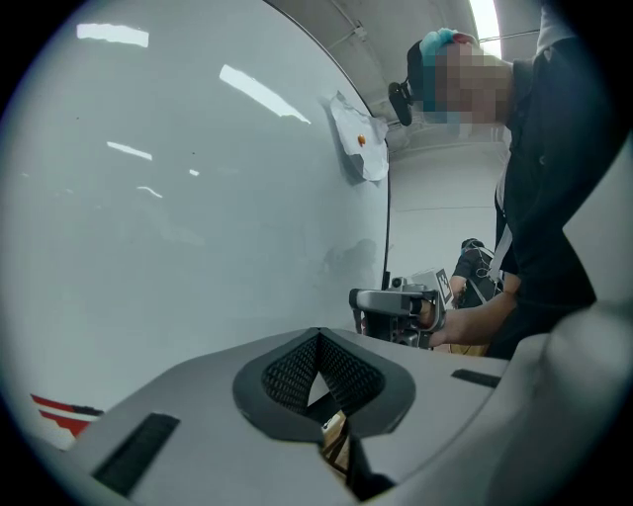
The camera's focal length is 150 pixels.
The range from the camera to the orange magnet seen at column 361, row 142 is 32cm.
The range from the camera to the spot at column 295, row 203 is 19cm.
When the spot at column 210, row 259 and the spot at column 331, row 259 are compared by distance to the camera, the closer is the spot at column 210, row 259.
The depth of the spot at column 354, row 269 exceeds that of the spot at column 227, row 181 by 19cm.
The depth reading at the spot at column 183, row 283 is 10cm.
